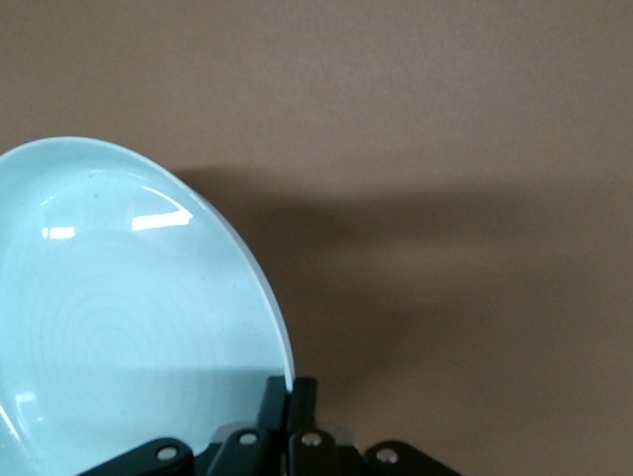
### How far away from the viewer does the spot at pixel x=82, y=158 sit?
About 16.0 cm

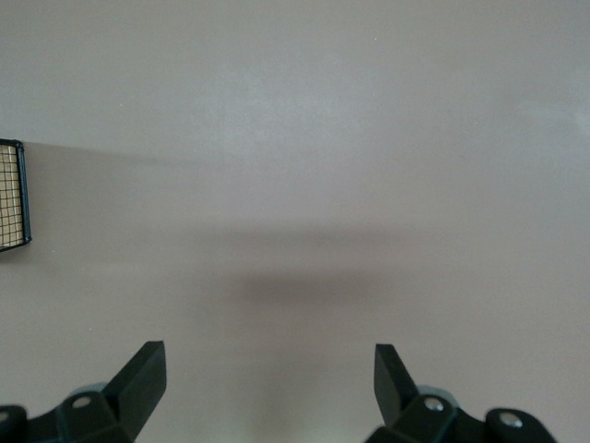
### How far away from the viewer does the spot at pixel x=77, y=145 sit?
About 53.6 cm

